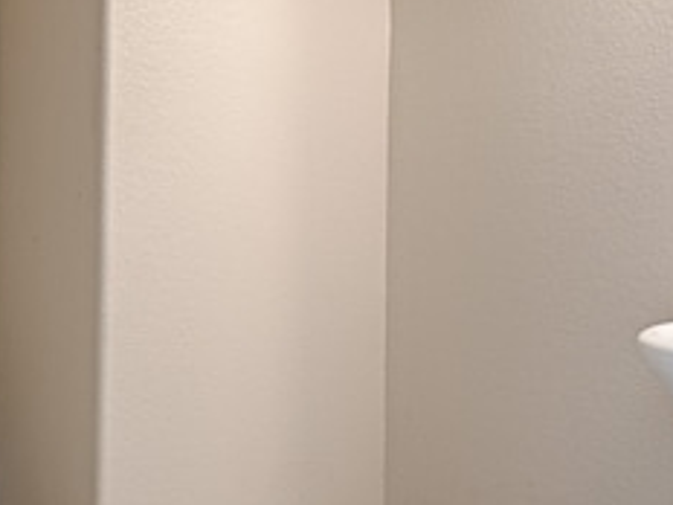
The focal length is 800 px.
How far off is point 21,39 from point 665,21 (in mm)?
1315

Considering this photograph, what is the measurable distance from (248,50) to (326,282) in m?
0.55

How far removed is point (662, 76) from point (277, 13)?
796 millimetres

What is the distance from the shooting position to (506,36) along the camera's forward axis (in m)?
1.71

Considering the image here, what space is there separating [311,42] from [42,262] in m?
0.76

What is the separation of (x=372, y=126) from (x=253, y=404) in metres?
0.72

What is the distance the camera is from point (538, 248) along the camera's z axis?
1669 millimetres

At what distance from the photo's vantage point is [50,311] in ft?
5.30

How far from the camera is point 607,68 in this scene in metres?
1.55

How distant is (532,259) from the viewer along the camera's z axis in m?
1.68

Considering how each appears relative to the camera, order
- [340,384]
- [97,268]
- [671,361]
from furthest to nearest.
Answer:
[340,384]
[97,268]
[671,361]

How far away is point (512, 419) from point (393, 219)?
551 mm

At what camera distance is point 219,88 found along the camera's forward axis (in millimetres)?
1613

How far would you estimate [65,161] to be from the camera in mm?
1556

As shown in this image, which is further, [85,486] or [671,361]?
[85,486]

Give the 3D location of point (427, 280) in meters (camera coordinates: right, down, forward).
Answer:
(0.22, 0.06, 1.90)

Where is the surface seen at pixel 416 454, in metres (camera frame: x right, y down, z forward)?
(0.19, 0.48, 1.95)

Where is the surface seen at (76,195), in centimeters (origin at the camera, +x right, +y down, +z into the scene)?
(-50, -11, 152)

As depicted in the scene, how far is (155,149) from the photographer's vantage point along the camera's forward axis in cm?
151

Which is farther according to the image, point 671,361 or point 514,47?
point 514,47

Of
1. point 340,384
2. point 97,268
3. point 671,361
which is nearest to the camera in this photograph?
point 671,361

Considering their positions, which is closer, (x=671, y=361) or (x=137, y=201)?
(x=671, y=361)

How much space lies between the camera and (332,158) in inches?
72.6
